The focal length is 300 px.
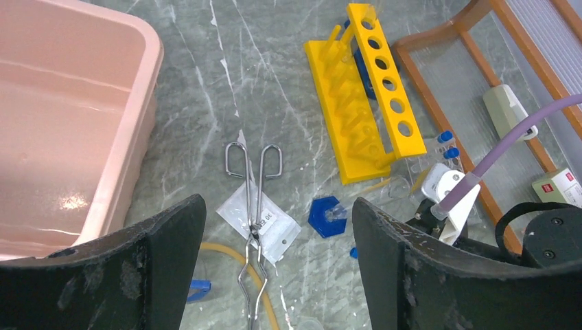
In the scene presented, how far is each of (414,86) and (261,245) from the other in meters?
0.36

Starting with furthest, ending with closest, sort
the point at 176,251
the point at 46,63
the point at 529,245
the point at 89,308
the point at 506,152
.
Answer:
the point at 506,152, the point at 46,63, the point at 529,245, the point at 176,251, the point at 89,308

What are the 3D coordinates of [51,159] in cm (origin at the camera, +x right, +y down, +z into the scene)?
(-26.9, -0.9, 33.0)

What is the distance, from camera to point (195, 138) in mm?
385

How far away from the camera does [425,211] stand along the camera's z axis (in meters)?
0.25

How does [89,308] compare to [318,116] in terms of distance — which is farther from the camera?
[318,116]

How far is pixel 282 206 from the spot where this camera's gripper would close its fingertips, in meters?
0.24

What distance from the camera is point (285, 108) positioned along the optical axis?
434mm

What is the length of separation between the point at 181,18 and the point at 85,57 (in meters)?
0.18

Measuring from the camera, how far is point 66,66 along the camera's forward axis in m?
0.32

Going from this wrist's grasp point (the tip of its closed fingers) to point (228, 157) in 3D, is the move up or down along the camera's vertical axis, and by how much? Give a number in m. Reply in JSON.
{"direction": "up", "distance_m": 0.029}

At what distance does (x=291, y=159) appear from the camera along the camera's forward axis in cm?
41.2

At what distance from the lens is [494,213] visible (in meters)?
0.45

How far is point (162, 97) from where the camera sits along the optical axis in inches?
15.32

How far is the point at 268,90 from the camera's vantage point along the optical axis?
43.6 centimetres

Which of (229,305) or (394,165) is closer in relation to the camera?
(229,305)

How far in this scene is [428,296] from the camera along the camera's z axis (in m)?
0.07

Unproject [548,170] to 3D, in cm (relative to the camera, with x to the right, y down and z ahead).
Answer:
(45.0, 0.6, 51.1)

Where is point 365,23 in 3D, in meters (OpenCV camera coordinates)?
(0.105, -0.201, 0.413)

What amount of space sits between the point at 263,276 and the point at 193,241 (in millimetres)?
245

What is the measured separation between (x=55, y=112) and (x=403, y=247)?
0.41 metres

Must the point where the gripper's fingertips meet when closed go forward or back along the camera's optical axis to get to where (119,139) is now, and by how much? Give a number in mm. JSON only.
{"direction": "forward", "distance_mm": 69}

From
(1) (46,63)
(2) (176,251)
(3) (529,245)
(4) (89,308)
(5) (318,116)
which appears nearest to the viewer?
(4) (89,308)

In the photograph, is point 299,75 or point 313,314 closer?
point 313,314

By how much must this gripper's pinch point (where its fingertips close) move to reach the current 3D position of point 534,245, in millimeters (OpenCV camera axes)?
(173, 36, 51)

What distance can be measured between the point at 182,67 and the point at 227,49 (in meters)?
0.07

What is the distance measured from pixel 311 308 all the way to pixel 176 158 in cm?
24.8
